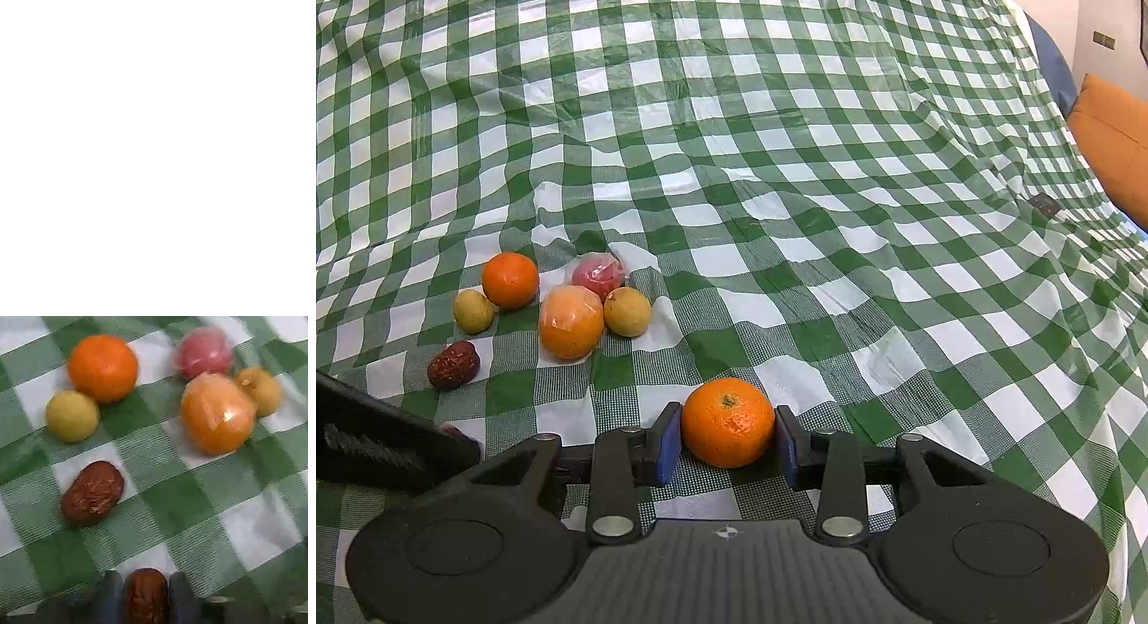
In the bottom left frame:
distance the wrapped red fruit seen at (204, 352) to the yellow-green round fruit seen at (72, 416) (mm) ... 78
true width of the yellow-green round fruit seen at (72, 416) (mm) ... 26
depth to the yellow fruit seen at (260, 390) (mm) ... 192
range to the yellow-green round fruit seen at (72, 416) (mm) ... 181
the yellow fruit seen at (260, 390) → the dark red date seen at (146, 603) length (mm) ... 123
